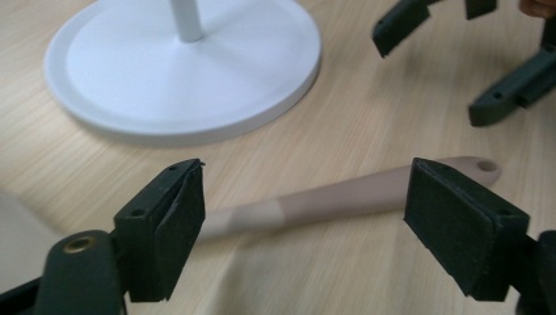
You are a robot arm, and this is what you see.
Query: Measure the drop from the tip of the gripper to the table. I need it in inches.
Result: 1.7 inches
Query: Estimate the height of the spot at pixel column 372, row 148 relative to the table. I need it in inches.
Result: 0.0 inches
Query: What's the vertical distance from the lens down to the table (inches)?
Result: 5.4 inches
